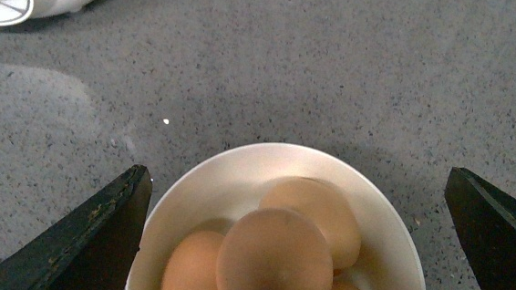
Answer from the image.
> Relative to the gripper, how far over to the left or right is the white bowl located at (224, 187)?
Left: 2.7 cm.
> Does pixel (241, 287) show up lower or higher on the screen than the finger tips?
Lower.
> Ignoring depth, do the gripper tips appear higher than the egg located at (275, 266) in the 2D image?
Yes.
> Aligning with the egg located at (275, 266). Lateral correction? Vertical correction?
Left: 0.4 cm / down: 3.5 cm.
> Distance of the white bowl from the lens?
18.0 cm.
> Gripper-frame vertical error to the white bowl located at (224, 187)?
Down: 6.0 cm.
